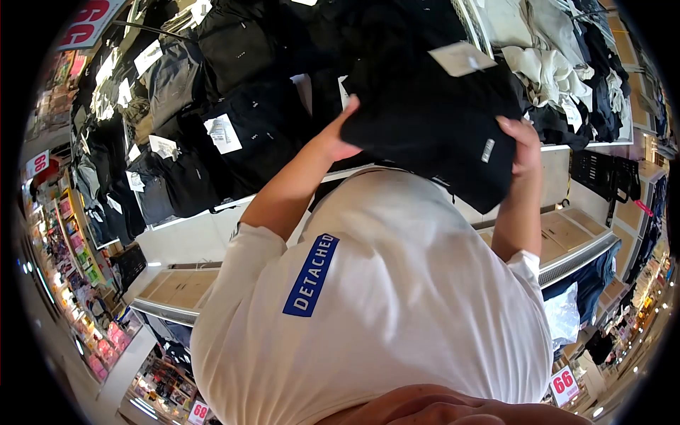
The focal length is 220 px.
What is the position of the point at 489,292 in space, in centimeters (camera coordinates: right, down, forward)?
(17.0, 10.0, 21.3)

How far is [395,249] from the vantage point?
0.906 ft

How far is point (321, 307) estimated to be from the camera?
19.4cm

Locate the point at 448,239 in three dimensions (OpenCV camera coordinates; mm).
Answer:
(141, 43, 291)

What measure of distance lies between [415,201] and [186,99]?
0.698m

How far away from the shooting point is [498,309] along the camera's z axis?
19.2 centimetres

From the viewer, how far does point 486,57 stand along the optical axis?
0.736 ft

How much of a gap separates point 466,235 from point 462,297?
111 mm

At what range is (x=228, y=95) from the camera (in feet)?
1.492

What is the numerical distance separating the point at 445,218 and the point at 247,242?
0.317 m

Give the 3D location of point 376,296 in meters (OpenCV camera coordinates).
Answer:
(0.027, 0.091, 0.215)

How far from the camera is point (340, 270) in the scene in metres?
0.233

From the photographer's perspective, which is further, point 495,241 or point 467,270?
point 495,241

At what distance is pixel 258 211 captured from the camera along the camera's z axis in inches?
14.61

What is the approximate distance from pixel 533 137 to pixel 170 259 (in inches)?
114.15

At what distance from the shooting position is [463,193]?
1.033ft

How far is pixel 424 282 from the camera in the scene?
0.772ft

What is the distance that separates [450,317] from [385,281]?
86 millimetres

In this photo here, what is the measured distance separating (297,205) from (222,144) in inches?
13.93

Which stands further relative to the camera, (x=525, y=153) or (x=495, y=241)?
(x=495, y=241)
